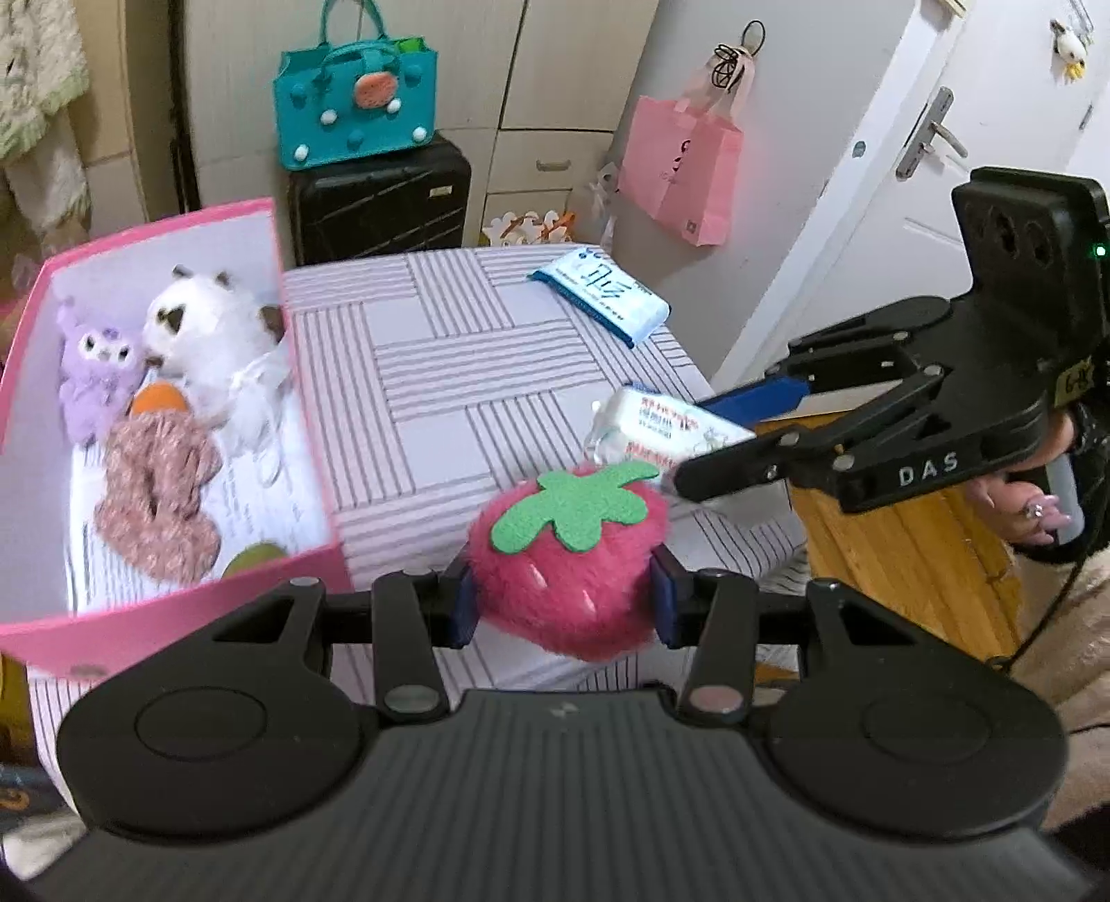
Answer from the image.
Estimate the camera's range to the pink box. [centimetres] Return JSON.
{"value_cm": 15.2}

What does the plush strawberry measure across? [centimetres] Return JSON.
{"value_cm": 4.5}

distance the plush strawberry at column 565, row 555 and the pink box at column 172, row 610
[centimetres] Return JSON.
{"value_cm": 16.2}

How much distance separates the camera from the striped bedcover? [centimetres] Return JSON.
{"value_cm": 39.3}

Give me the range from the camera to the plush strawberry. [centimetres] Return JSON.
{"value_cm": 11.8}

